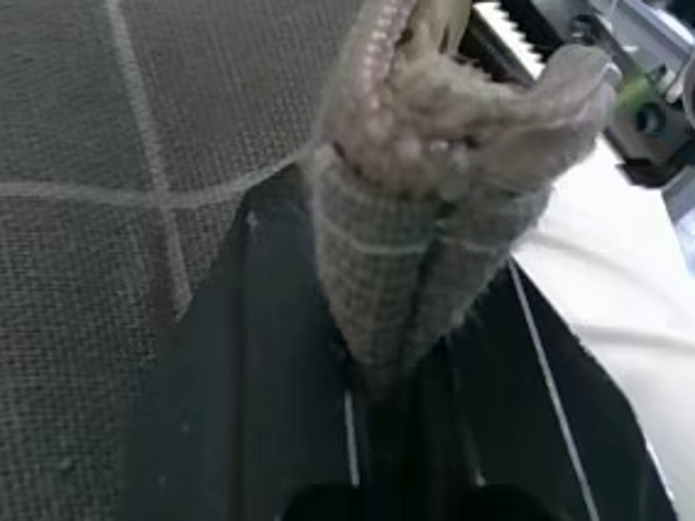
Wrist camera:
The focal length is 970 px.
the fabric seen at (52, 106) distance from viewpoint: 4.1 in
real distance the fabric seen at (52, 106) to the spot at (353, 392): 2.3 in
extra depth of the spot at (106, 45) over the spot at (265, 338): 1.7 in
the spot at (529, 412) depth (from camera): 2.5 in
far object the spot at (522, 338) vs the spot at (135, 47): The spot at (135, 47)
